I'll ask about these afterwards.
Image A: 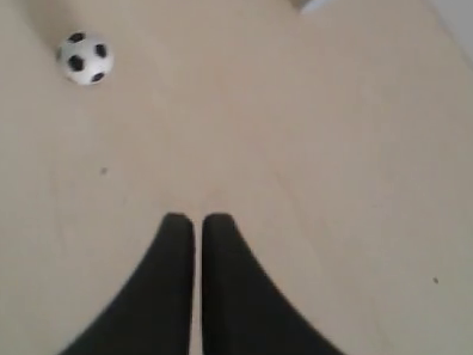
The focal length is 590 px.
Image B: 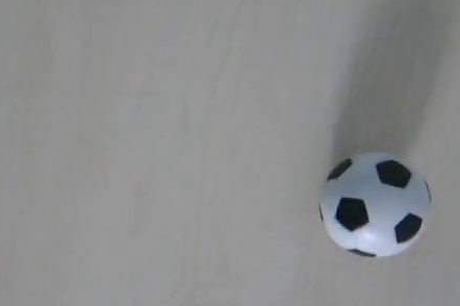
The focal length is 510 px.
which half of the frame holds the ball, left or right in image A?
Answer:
left
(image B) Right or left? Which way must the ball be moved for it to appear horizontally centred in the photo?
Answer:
left
